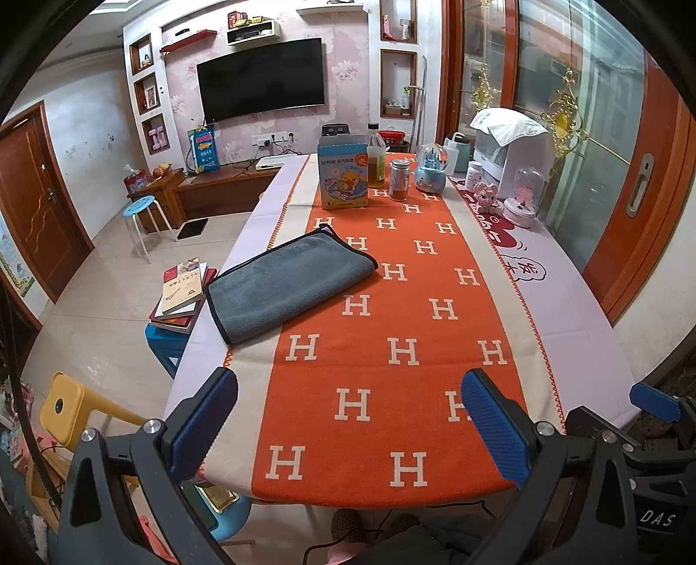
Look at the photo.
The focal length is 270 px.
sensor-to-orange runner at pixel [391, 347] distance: 39.2 cm.
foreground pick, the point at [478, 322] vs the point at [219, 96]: The point at [478, 322].
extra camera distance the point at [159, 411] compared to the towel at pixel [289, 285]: 54.0 cm.
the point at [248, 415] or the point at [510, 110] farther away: The point at [510, 110].
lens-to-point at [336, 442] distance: 29.7 cm.
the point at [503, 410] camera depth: 7.3 cm.
